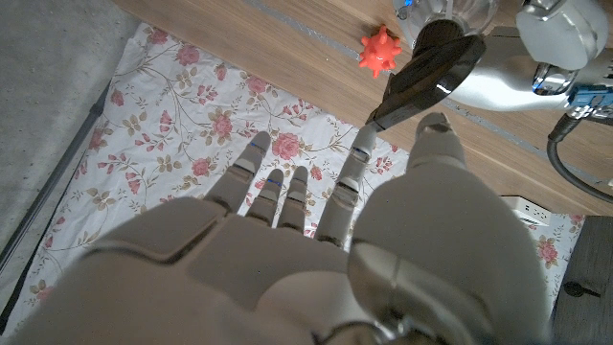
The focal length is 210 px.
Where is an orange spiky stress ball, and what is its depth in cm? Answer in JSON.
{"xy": [379, 50], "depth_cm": 33.0}
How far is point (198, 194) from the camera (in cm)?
60.8
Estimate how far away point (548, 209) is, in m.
0.701
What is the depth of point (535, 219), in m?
0.709
